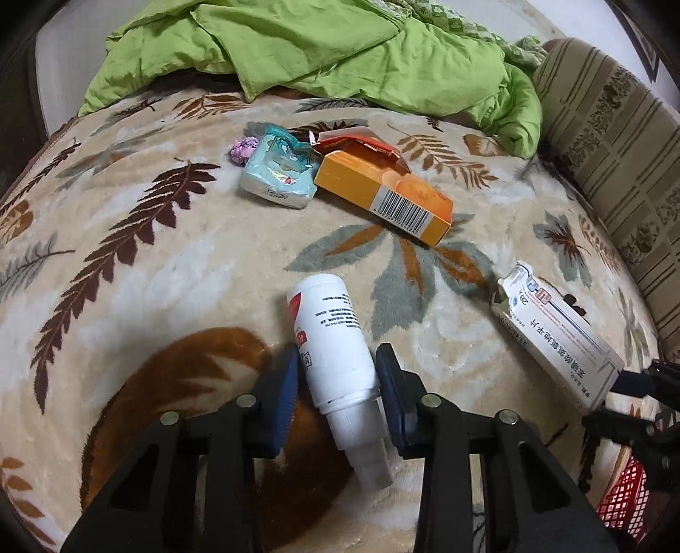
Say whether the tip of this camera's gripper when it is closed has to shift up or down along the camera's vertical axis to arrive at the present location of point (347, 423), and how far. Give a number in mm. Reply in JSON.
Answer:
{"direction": "down", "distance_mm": 19}

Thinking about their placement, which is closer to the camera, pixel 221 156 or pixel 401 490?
pixel 401 490

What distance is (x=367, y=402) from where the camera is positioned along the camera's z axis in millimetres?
94

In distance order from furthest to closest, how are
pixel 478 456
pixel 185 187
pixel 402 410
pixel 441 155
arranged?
pixel 441 155
pixel 185 187
pixel 478 456
pixel 402 410

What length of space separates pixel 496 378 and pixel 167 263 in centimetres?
21.4

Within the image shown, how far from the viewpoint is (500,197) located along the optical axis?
0.878ft

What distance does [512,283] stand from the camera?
152 mm

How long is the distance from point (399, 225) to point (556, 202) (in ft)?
1.26

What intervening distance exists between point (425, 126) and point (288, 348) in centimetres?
43.0

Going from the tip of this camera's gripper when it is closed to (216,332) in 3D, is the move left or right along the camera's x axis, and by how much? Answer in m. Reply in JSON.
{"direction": "left", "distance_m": 0.062}

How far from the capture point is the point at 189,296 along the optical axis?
12.9 centimetres

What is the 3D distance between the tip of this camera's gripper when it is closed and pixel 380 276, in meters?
0.06

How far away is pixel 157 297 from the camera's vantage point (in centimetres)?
12.3

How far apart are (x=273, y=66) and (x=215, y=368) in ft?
1.39

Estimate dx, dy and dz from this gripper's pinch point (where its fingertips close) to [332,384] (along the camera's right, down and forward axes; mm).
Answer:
(-2, 4, -35)

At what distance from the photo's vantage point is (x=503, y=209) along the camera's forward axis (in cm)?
25.2

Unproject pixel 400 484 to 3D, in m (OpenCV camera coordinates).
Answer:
(0.028, 0.090, 0.090)

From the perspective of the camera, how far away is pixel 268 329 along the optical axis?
128mm

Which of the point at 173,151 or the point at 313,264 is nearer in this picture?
the point at 313,264

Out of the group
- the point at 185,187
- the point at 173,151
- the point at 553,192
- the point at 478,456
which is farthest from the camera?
the point at 553,192

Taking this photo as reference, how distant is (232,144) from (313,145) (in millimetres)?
106

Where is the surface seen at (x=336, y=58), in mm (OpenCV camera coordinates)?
(-4, -385, 326)

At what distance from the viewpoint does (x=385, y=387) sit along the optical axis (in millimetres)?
91

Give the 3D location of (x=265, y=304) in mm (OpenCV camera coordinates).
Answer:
(-40, 11, 136)

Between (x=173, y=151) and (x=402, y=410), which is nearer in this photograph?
(x=402, y=410)

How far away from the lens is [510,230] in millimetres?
228

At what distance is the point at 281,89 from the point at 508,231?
417 mm
